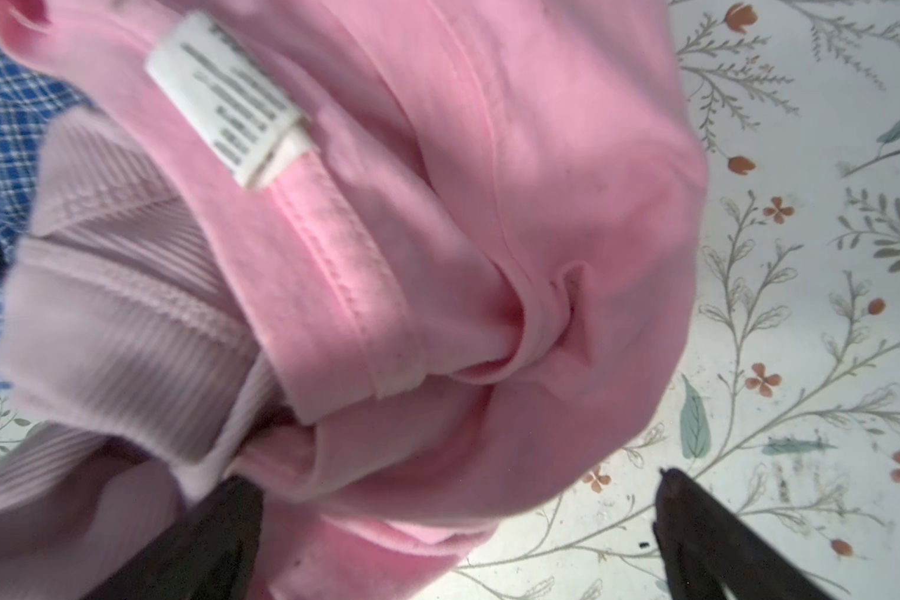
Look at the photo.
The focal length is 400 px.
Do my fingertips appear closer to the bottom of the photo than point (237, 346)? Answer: yes
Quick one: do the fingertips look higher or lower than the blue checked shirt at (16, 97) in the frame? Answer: lower
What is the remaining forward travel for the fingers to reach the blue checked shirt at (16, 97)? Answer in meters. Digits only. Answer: 0.084
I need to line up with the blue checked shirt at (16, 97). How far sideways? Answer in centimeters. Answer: 15.0 left
